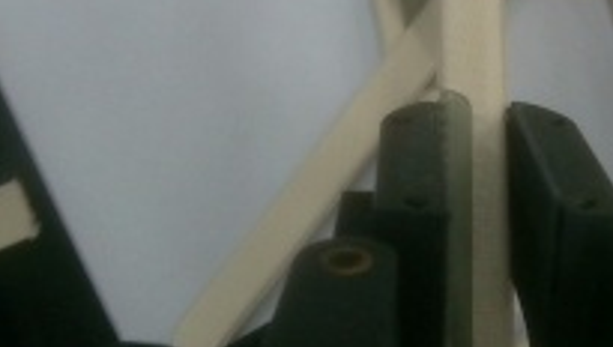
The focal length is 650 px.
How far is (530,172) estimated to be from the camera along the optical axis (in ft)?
0.273

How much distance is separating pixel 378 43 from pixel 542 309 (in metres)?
0.098

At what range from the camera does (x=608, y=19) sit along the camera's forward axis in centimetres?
14.7

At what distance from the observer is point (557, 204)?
7.3 cm

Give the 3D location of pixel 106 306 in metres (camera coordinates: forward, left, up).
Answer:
(0.174, 0.048, -0.032)

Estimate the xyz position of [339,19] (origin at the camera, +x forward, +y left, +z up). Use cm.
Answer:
(16.4, -0.9, 3.9)

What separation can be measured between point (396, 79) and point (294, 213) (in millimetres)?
41

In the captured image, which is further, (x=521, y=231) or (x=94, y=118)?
(x=94, y=118)

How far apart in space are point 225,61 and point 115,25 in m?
0.033

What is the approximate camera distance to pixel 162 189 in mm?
173

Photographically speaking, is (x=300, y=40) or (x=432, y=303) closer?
(x=432, y=303)

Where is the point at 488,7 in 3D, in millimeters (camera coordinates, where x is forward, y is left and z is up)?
(94, -28, 25)

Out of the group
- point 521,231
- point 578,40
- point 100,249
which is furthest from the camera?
point 100,249

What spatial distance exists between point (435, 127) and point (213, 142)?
87 millimetres

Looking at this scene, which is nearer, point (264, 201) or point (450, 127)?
point (450, 127)

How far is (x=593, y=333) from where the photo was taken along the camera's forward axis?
0.075 meters

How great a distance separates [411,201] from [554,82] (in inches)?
3.55

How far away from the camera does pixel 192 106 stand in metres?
0.172

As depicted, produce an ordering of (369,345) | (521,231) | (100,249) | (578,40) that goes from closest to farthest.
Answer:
1. (369,345)
2. (521,231)
3. (578,40)
4. (100,249)

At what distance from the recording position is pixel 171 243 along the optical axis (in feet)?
0.561

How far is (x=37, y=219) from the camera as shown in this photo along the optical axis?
0.254m

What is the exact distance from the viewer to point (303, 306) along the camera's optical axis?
65 mm
